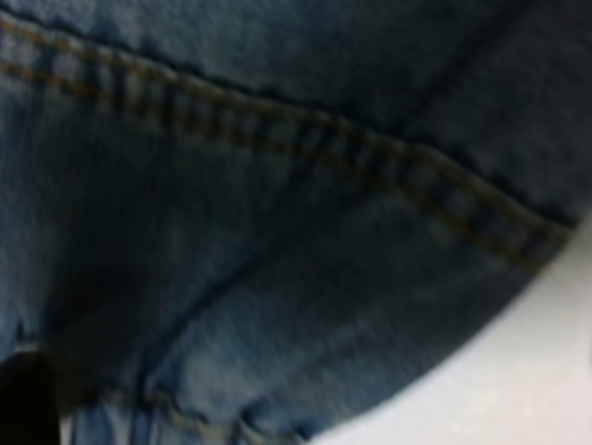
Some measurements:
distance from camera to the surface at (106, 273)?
12.8 cm
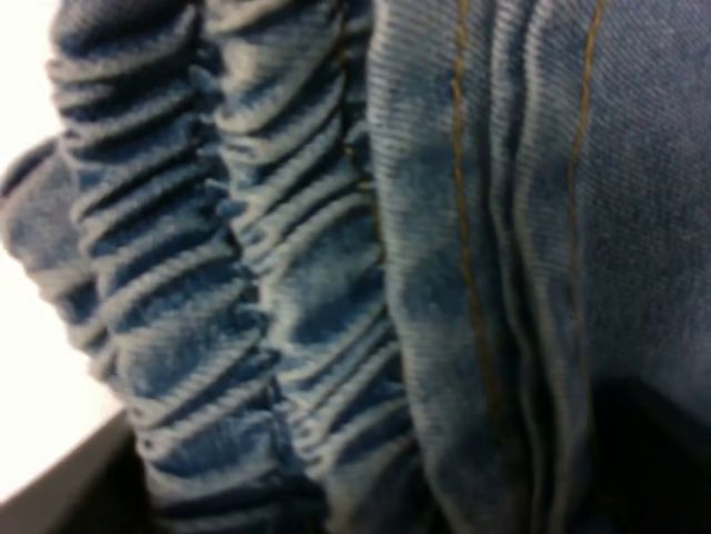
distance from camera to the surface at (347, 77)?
8.3 cm
